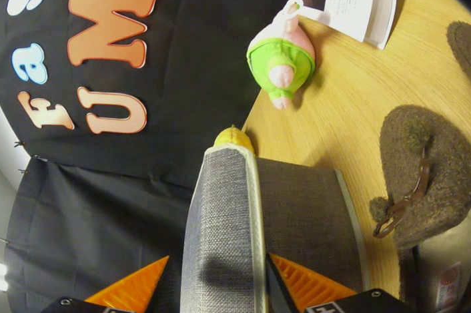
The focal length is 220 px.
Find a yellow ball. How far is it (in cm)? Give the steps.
Location: (230, 136)
Edges: (218, 134), (250, 141)
Size in the image = √((250 − 218)² + (141 − 134)²) = 33 px
Real size ≈ 8.6 cm
Distance = focal length × real size / size in the image = 220 × 8.6 / 33 = 57.3 cm
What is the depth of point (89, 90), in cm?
68.7
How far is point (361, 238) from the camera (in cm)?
19.4
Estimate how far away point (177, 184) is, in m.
1.17
